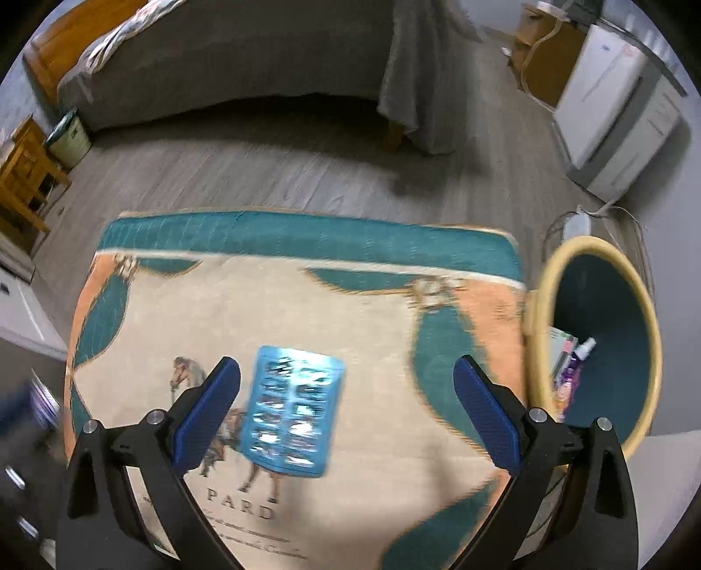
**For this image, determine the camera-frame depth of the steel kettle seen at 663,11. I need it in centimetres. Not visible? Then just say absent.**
absent

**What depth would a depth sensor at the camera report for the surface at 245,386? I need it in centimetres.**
19.9 cm

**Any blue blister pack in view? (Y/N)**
Y

